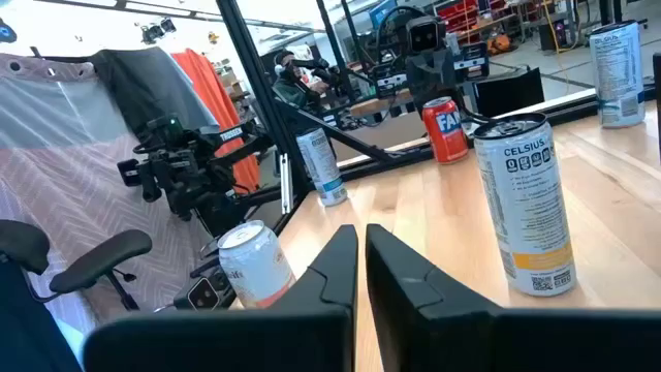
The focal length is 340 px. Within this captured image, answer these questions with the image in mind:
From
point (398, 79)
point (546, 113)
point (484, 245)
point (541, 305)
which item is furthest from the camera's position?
point (546, 113)

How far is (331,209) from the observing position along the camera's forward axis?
63.4 centimetres

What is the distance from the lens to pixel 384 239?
9.2 cm

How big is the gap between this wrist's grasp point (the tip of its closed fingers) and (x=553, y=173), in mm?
229

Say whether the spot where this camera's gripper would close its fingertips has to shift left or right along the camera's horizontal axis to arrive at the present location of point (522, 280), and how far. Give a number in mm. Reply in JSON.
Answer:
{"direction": "right", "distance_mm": 164}

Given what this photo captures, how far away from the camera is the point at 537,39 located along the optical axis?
140.31 inches

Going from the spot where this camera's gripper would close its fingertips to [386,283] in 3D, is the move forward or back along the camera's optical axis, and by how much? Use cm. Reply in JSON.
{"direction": "back", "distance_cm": 2.7}

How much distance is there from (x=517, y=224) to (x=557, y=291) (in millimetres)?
68

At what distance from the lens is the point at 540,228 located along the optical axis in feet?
0.907

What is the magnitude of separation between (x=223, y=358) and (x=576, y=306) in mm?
321

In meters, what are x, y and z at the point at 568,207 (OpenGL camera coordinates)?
(0.274, -0.027, -0.380)

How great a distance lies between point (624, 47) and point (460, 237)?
1.310ft

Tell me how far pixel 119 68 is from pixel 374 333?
144.3 centimetres

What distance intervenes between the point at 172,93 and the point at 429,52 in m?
1.233

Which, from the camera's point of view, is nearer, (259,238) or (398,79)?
(259,238)

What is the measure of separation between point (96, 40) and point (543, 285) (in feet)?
11.857

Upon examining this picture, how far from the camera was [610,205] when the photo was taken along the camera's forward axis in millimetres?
355

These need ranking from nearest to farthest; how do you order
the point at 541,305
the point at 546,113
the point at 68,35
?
the point at 541,305 → the point at 546,113 → the point at 68,35

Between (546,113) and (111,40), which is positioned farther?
(111,40)

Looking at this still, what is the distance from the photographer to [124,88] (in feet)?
4.339

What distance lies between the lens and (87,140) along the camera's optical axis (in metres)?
1.209

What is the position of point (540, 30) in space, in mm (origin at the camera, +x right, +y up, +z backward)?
(2238, 1613, -3505)

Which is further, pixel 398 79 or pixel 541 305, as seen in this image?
pixel 398 79

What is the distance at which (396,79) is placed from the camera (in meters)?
0.567

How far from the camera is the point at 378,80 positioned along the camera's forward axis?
1.860ft

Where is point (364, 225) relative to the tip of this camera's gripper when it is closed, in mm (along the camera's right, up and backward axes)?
(45, -47, -417)

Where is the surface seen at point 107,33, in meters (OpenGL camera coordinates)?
(-1.968, 1.340, -2.974)
